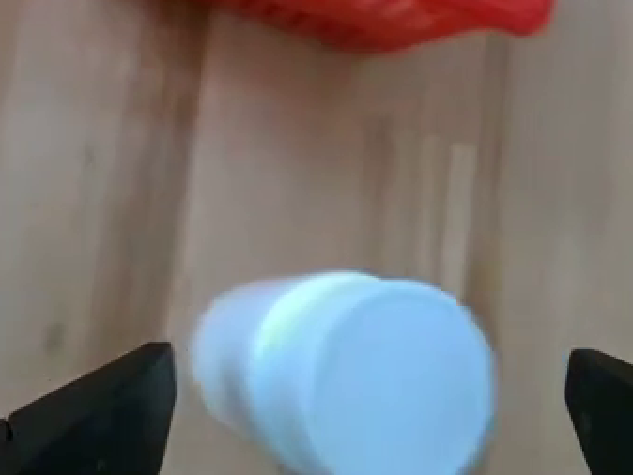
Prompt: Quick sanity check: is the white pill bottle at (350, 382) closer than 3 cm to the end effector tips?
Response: Yes.

